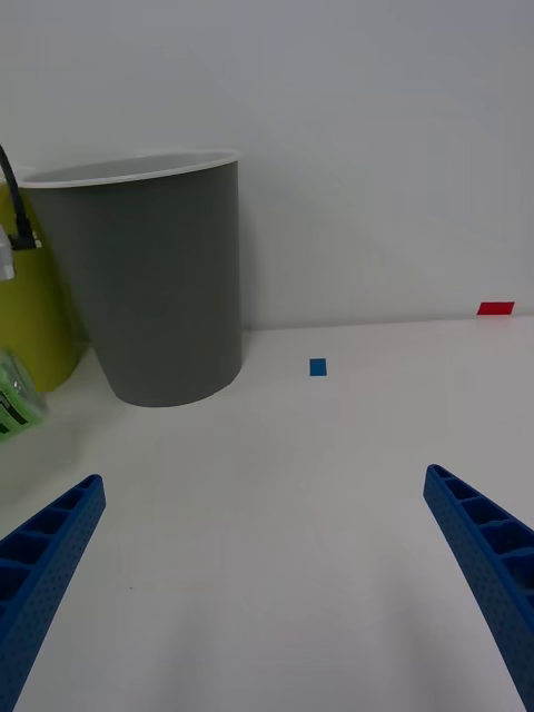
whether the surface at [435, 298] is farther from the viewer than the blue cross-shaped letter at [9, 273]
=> I can't answer that: there isn't a blue cross-shaped letter in the photo.
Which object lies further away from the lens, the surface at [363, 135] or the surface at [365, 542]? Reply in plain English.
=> The surface at [363, 135] is the more distant one.
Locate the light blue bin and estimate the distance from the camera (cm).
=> I don't see a light blue bin.
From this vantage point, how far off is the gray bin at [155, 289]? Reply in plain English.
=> Approximately 40.7 cm.
